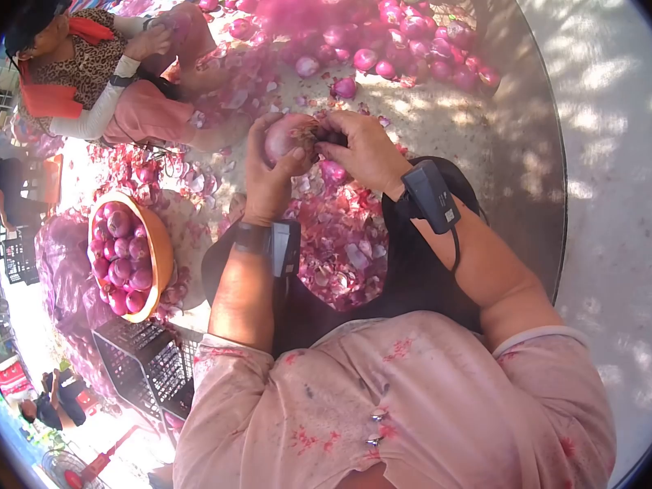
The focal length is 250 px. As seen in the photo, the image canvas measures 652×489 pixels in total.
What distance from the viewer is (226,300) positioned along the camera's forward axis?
12.20 inches

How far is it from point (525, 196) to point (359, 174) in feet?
2.017

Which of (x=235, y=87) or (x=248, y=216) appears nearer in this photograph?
(x=248, y=216)

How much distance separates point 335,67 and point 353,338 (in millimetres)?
844

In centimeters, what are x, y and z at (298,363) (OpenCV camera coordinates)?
(-3.4, 14.3, 27.5)

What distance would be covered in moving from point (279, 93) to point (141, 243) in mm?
690

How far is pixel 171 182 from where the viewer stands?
0.840m

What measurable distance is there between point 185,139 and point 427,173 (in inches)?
28.39

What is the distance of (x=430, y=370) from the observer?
20.0cm

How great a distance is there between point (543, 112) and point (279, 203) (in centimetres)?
72.6

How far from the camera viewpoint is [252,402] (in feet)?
0.736

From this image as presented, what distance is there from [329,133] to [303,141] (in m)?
0.041

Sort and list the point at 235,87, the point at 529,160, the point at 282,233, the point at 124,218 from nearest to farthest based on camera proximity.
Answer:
the point at 282,233, the point at 529,160, the point at 124,218, the point at 235,87

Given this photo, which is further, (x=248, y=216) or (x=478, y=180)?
(x=478, y=180)

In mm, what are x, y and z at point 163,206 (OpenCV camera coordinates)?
(-677, -151, 873)

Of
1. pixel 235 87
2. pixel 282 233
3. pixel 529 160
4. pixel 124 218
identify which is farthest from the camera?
pixel 235 87

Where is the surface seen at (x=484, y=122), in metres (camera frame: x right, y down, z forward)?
(0.567, -0.434, 0.685)

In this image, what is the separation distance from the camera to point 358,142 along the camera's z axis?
0.258m

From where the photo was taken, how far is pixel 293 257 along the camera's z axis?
300 millimetres

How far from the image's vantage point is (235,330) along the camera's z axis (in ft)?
1.011

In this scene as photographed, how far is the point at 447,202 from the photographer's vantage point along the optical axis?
0.710 feet

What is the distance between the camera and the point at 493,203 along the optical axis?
717mm
